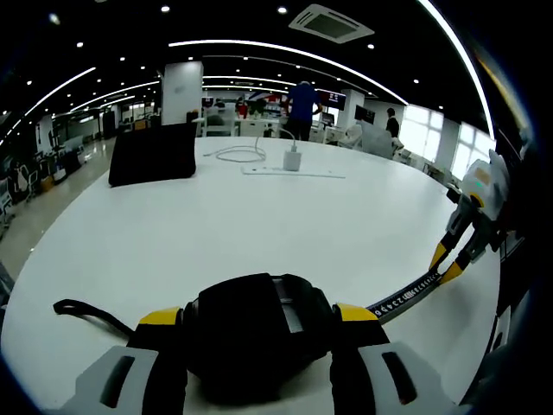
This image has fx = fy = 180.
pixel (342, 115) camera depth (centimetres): 522
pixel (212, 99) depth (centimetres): 498
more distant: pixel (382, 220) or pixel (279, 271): pixel (382, 220)
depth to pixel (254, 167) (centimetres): 47
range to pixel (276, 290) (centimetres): 7
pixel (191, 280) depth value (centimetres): 17
